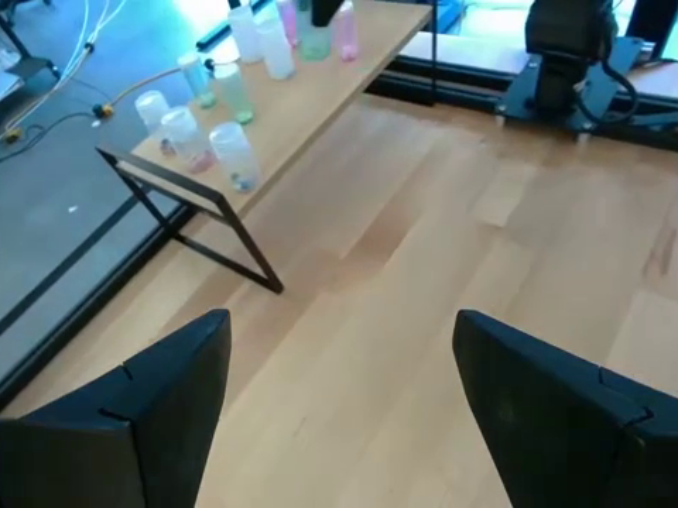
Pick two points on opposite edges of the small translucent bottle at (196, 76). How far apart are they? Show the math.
Actual span ≈ 6.5 cm
Endpoints: (185, 54), (211, 106)
Apparent span = sqrt((211 - 185)^2 + (106 - 54)^2) = 58 px
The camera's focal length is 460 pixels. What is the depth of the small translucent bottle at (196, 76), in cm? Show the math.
Distance from the camera = focal length * actual span / apparent span = 460 * 6.5 / 58 = 51.6 cm
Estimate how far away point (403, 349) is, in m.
0.469
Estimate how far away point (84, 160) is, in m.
2.485
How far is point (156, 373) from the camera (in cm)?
7.3
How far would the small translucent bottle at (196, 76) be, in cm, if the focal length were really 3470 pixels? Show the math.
Distance from the camera = focal length * actual span / apparent span = 3470 * 6.5 / 58 = 388.9 cm
